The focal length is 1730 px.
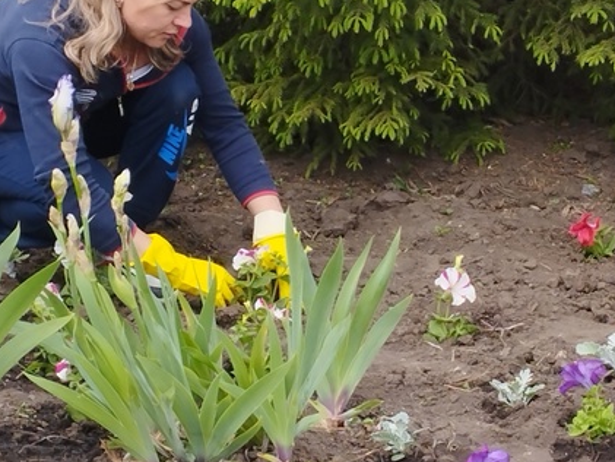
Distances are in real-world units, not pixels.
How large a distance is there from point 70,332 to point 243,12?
1991mm

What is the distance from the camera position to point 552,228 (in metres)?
5.28

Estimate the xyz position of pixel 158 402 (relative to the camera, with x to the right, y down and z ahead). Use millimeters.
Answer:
(-296, 345, 3512)

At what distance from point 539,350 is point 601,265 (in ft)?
2.34

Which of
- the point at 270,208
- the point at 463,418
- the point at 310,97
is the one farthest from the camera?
the point at 310,97

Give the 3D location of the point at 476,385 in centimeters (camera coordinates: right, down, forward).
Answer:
(40, 37, 412)

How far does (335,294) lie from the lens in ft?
12.0

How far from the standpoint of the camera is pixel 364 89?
5.36 metres

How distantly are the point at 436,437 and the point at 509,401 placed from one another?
219mm

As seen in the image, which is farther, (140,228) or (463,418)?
(140,228)

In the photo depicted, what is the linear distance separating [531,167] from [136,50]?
1.70 meters

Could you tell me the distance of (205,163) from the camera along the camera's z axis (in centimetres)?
605

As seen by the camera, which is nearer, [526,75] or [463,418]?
[463,418]

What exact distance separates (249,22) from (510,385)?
2188 millimetres

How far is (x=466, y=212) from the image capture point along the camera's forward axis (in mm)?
5397

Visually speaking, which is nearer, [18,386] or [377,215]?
[18,386]

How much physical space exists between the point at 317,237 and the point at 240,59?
2.70 feet

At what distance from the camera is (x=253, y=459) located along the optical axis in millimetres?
3672

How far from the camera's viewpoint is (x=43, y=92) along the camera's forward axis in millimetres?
4378

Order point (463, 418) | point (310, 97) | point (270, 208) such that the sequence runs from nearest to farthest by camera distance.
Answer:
point (463, 418) → point (270, 208) → point (310, 97)

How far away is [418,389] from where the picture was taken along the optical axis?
412 cm

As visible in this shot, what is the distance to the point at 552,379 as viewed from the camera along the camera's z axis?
13.4ft

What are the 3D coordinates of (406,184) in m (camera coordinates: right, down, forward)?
(0.32, -0.15, 5.63)
